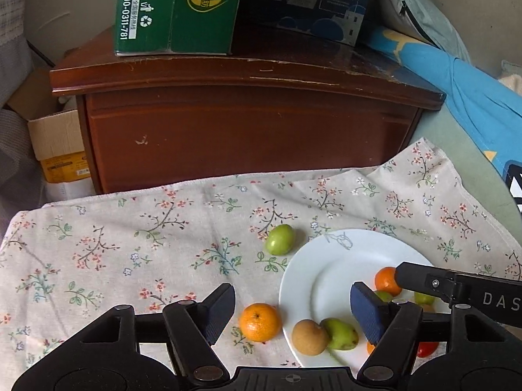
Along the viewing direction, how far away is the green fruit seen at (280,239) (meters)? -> 0.298 meters
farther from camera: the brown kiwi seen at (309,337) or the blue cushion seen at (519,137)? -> the blue cushion
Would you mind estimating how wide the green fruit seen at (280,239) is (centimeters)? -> 3.0 centimeters
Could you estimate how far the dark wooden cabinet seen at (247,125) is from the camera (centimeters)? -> 31.6 centimeters
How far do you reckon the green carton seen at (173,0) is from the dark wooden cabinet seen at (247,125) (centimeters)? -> 16.5 centimeters
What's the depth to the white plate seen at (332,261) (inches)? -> 12.0 inches
